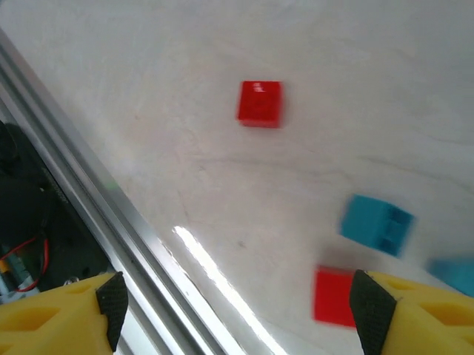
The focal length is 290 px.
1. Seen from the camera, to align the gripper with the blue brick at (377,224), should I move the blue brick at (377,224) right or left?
left
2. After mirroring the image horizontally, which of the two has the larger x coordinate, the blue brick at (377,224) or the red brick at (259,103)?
the red brick
